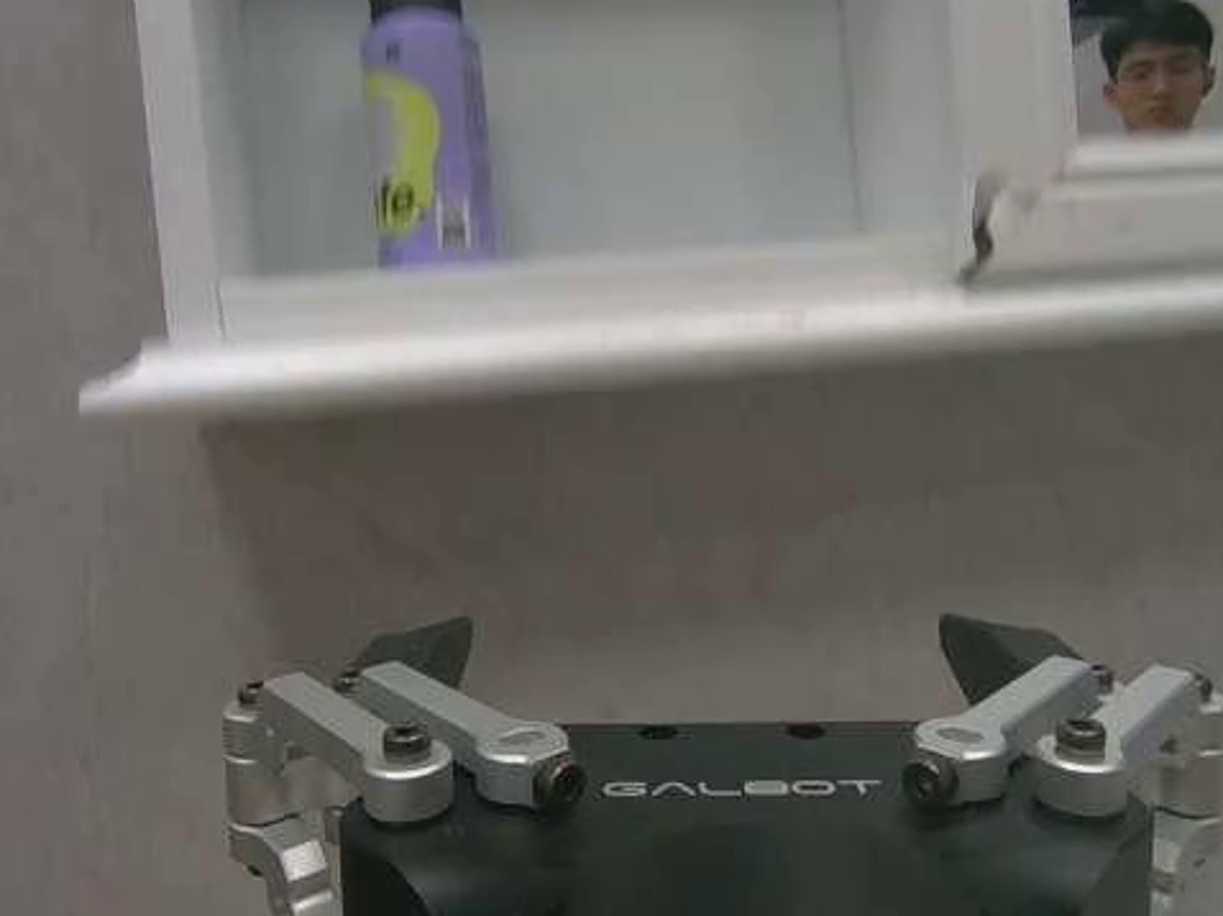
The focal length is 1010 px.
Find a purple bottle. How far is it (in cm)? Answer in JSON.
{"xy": [423, 60], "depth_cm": 35.9}
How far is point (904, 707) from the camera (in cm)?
48.5
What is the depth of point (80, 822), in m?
0.415
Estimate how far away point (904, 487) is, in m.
0.482
